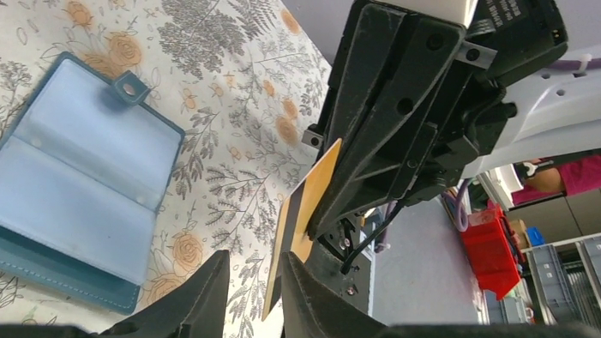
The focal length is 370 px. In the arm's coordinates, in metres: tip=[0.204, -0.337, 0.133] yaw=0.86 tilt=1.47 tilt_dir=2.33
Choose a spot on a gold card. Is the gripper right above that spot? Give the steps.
Gold card: pixel (297, 208)
Spot straight below the gripper: (116, 315)
Error right in the picture ≈ 0.006 m
Error up in the picture ≈ 0.017 m
Picture right, in the arm's axes = (cos(yaw), sin(yaw)) = (cos(0.86), sin(0.86)) = (0.652, 0.758)
Picture up, in the arm's axes = (-sin(yaw), cos(yaw)) = (-0.758, 0.652)
Move = error right × picture right + error up × picture up = 0.006 × (0.652, 0.758) + 0.017 × (-0.758, 0.652) = (-0.009, 0.016) m
Target = tip + move = (0.204, -0.337) + (-0.009, 0.016) = (0.195, -0.321) m
Length of the move = √((-0.009)² + 0.016²) = 0.018 m
Lined up (within 0.02 m)? 0.018 < 0.02, so yes
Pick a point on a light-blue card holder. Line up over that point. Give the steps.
Light-blue card holder: pixel (51, 219)
Spot straight below the gripper: (116, 315)
Error right in the picture ≈ -0.057 m
Error up in the picture ≈ 0.034 m
Picture right, in the arm's axes = (cos(yaw), sin(yaw)) = (cos(0.86), sin(0.86)) = (0.652, 0.758)
Picture up, in the arm's axes = (-sin(yaw), cos(yaw)) = (-0.758, 0.652)
Move = error right × picture right + error up × picture up = -0.057 × (0.652, 0.758) + 0.034 × (-0.758, 0.652) = (-0.063, -0.021) m
Target = tip + move = (0.204, -0.337) + (-0.063, -0.021) = (0.141, -0.358) m
Length of the move = √((-0.063)² + (-0.021)²) = 0.066 m
Lined up before moving (within 0.02 m)? 0.066 ≥ 0.02, so no
